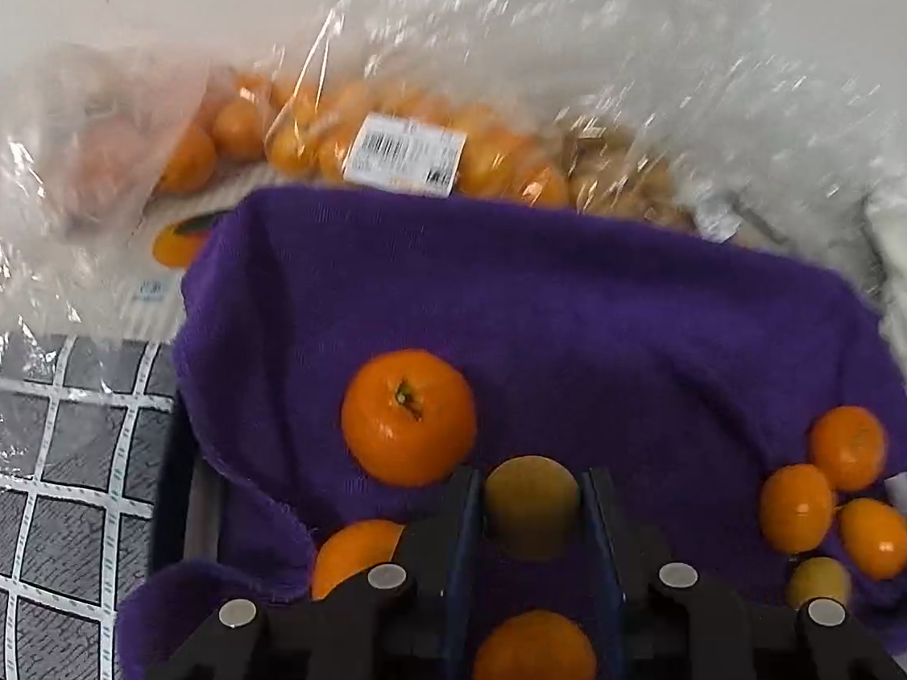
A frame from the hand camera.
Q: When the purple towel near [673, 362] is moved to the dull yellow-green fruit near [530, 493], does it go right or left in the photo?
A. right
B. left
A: B
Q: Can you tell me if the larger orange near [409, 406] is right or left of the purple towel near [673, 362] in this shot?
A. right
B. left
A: B
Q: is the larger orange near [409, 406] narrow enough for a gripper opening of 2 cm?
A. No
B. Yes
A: A
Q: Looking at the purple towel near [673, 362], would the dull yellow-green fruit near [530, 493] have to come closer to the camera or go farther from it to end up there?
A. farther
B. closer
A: A
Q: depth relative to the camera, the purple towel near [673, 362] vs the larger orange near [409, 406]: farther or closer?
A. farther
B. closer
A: A
